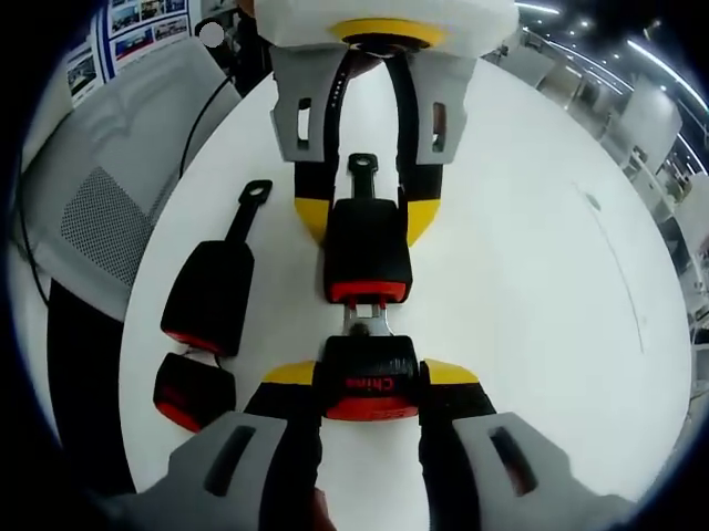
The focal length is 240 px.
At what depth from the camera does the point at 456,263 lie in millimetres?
169

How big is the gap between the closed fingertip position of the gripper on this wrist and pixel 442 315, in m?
0.062

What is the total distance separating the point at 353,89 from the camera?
33.1 centimetres

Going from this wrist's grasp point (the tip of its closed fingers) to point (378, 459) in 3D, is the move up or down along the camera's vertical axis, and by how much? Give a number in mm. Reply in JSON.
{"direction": "down", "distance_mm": 49}

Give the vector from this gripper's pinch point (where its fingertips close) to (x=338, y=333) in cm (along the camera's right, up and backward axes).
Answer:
(-1.8, 2.0, -1.3)

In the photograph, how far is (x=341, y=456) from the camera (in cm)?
9.9

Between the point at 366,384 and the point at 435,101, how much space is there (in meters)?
0.142

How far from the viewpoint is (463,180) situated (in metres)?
0.220

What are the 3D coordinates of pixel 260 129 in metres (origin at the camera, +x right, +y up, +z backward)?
(-0.134, 0.181, -0.257)

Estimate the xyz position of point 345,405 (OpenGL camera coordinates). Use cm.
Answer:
(-0.8, -6.7, -9.8)

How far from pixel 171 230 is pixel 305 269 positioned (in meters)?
0.150

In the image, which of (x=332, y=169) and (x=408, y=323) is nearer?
(x=332, y=169)

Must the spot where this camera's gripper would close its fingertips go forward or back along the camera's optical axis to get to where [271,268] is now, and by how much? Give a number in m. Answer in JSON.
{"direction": "forward", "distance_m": 0.033}

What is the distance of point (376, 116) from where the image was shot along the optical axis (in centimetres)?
27.6

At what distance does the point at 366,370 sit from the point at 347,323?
37 millimetres

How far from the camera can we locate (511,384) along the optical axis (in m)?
0.122

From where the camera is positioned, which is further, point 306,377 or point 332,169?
point 332,169

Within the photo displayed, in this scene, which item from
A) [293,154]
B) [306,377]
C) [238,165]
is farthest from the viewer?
[238,165]

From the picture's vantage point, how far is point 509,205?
8.27 inches

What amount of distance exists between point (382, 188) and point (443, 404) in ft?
0.587

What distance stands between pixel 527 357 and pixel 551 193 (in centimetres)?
23.8

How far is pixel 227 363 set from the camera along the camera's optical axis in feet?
0.399

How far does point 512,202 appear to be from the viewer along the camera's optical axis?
0.213 meters

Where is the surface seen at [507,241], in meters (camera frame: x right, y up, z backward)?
(0.135, 0.021, -0.185)

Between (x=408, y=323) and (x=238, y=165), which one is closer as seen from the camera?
(x=408, y=323)

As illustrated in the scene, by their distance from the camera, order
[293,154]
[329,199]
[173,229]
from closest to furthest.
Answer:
[293,154] < [329,199] < [173,229]

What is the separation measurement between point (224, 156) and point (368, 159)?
176mm
